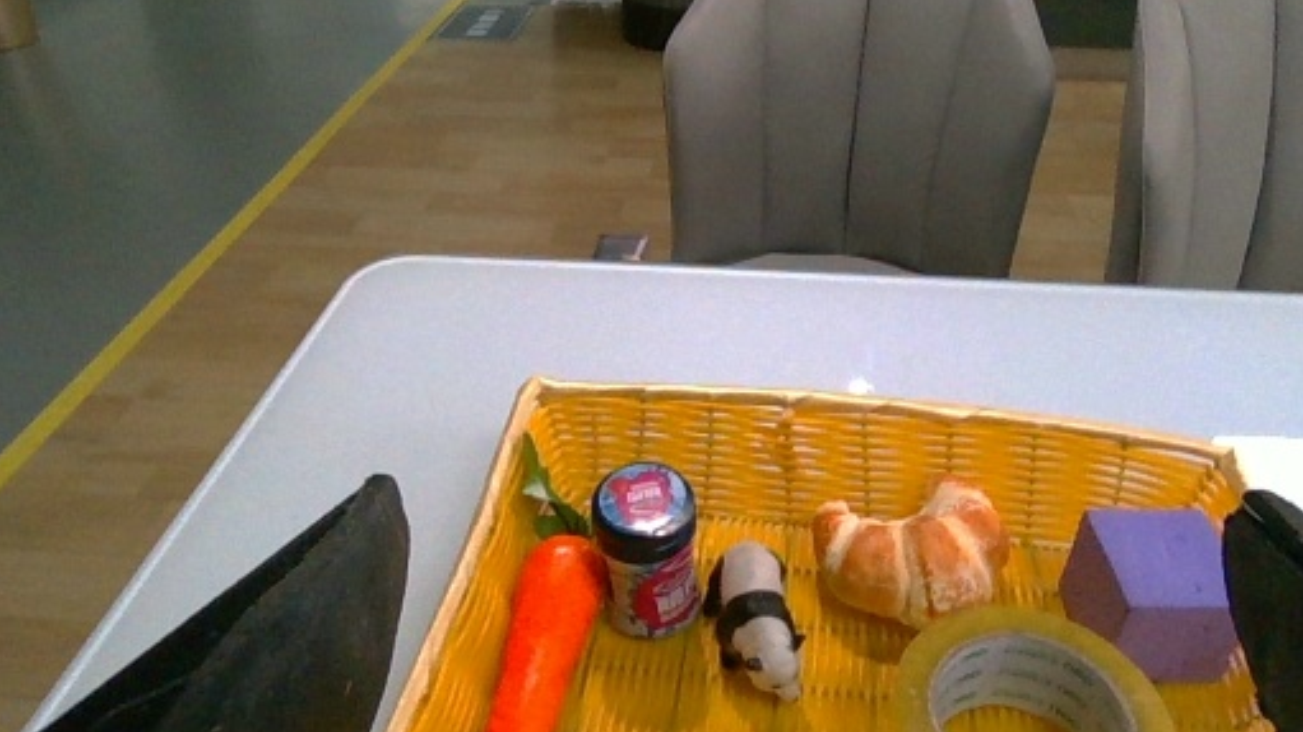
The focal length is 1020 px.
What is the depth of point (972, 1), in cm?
100.3
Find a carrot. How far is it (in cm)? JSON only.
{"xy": [557, 598], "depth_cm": 46.7}
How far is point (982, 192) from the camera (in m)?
1.03
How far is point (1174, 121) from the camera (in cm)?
95.4
